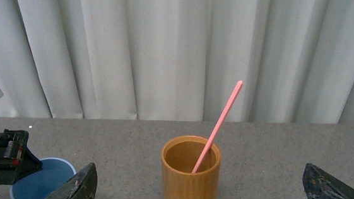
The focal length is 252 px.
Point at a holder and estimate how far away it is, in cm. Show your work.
Pixel: (191, 189)
Edges: (163, 185), (217, 185)
Span in the image = 217 − 163 = 54 px
Real span ≈ 7.3 cm
Depth = focal length × real span / span in the image = 252 × 7.3 / 54 = 34.1 cm
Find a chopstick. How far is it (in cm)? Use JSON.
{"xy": [219, 124], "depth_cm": 34.8}
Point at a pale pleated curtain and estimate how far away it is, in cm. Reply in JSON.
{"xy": [162, 35], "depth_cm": 54.7}
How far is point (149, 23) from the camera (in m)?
0.546
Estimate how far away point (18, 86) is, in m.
0.607
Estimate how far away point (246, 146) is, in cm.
55.8
